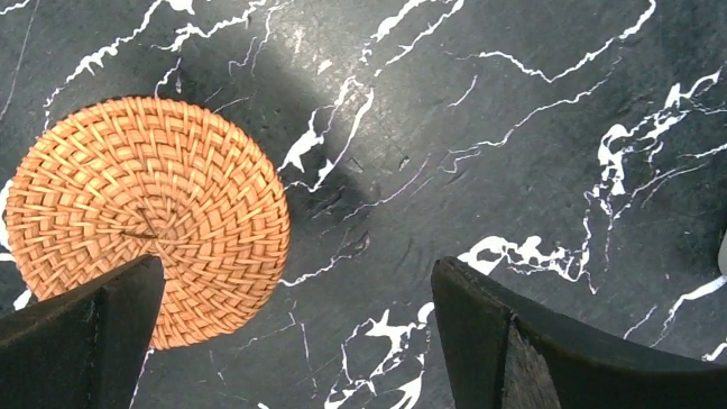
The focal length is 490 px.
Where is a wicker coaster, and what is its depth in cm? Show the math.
Pixel: (145, 180)
Opposite edges: (22, 162), (280, 270)
Apparent size = √((280 − 22)² + (270 − 162)²) = 280 px
True size ≈ 9.7 cm
Distance from the camera = focal length × true size ÷ apparent size = 490 × 9.7 ÷ 280 = 17.0 cm
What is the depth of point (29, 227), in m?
0.17
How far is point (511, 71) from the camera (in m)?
0.19
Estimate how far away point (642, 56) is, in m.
0.19
